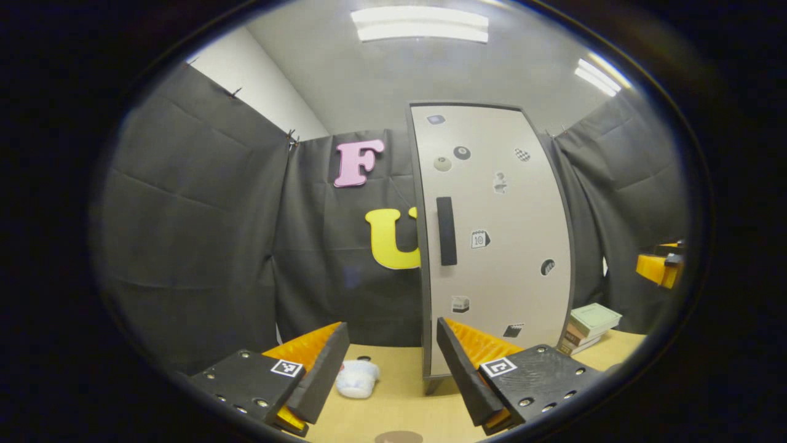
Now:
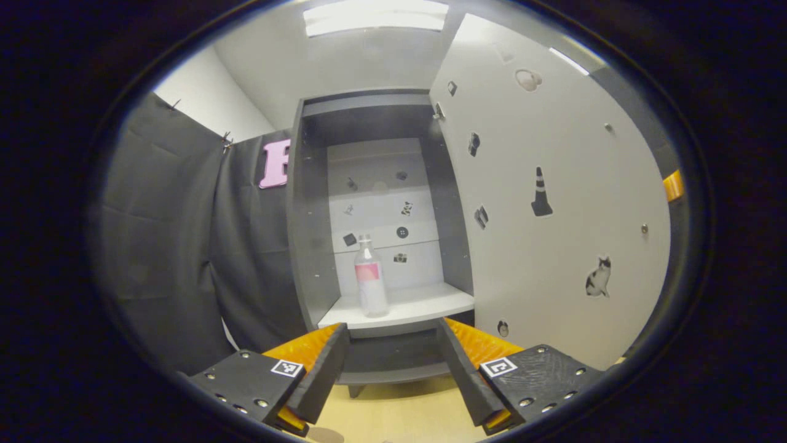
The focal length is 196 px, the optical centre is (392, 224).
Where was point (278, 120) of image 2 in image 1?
[335, 126]
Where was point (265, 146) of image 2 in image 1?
[339, 146]
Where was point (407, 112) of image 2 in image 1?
hidden
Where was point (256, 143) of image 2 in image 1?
[326, 142]
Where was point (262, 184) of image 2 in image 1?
[337, 183]
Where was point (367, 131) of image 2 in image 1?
hidden
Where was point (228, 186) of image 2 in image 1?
[298, 182]
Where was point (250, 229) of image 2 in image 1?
[324, 226]
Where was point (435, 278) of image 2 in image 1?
hidden
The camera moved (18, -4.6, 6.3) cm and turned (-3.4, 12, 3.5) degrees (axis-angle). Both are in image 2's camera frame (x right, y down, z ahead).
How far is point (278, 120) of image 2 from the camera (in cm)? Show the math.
Match in image 1: (335, 126)
Lens distortion: too large to triangulate
Depth by eye ≈ 218.9 cm
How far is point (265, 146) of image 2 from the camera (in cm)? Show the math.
Match in image 1: (339, 146)
Lens distortion: too large to triangulate
Depth by eye ≈ 94.9 cm
